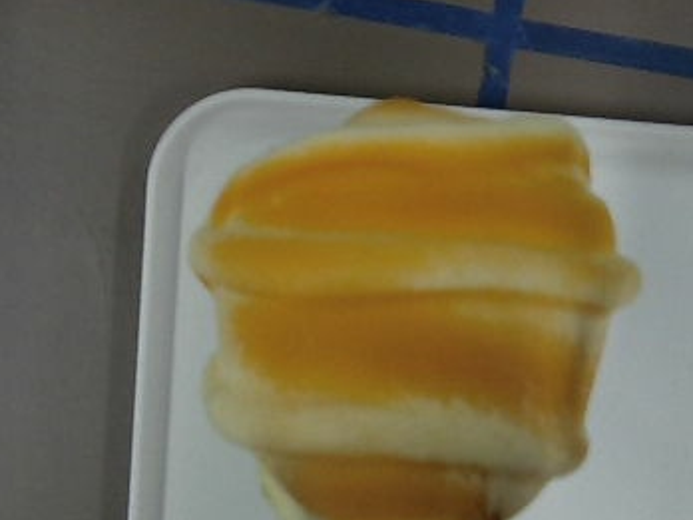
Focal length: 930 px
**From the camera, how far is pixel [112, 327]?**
Close to 12.7 in.

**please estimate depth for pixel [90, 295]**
Maybe 12.6 in.

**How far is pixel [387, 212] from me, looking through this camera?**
About 4.9 in.

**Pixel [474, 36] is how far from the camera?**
About 12.3 in.

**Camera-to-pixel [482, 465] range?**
4.8 in or so.

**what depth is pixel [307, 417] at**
The depth is 4.8 in.

